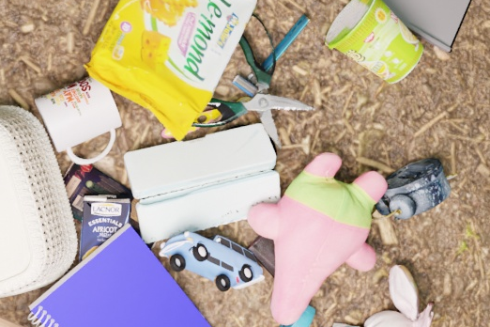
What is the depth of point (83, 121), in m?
1.081
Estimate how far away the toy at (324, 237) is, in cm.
114.3
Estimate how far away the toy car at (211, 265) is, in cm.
113.6
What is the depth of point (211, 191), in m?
1.111
